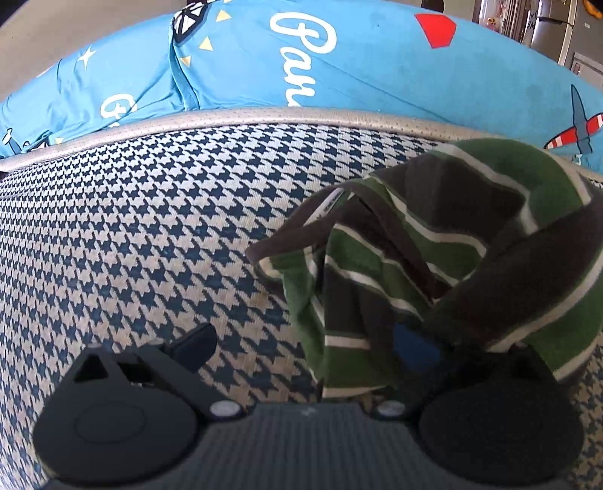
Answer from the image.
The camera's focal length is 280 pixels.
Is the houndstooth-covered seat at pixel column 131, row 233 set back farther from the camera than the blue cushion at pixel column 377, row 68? No
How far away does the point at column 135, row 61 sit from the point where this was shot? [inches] 10.9 inches
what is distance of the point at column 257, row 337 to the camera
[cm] 17.8 centimeters
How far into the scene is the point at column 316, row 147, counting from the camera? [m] 0.283 meters
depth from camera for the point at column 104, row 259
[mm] 211 millimeters
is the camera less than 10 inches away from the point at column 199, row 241 Yes
